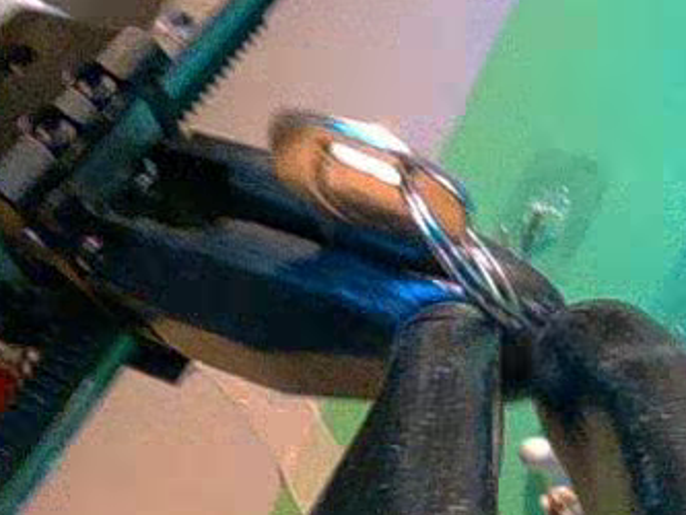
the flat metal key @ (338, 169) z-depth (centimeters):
11.0
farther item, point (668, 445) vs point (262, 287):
point (262, 287)
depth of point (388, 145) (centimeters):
10.7
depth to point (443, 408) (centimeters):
7.6
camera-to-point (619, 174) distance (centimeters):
31.9
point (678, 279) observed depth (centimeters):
28.1
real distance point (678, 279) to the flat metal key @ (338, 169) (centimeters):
21.0
